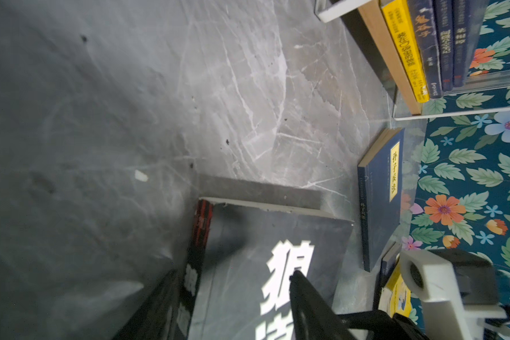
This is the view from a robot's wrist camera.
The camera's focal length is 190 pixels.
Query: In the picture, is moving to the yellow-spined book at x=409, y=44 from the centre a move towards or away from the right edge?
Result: towards
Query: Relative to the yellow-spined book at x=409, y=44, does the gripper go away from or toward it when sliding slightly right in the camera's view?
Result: toward
